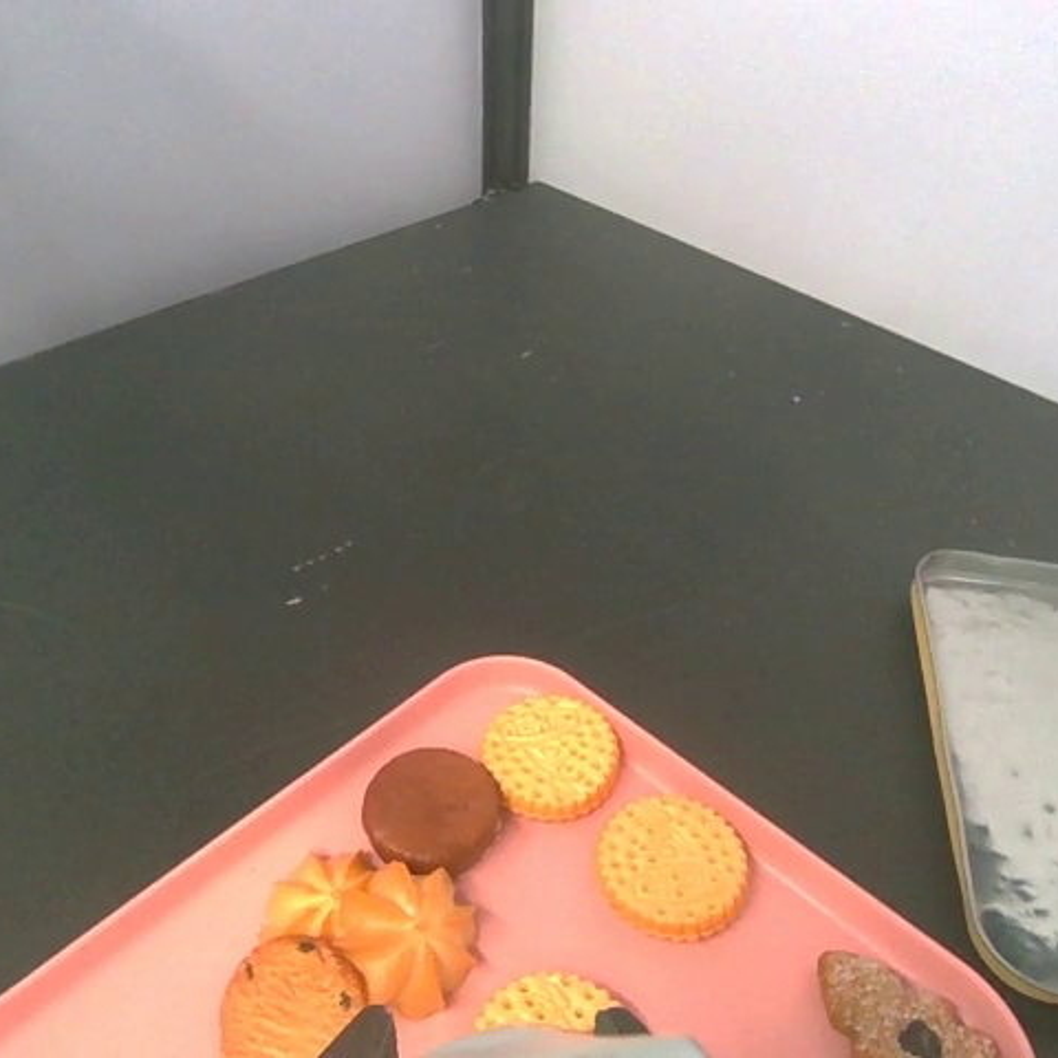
<question>If the arm slides the orange cookie at (666, 854) to the right in the image, does that move it toward or away from the brown cookie at (298, 986)?</question>
<answer>away from</answer>
<question>If things can only be pushed rightward in the camera's view, which of the brown cookie at (298, 986) or the orange cookie at (666, 854) should be pushed to widen the gap between them?</question>
<answer>the orange cookie</answer>
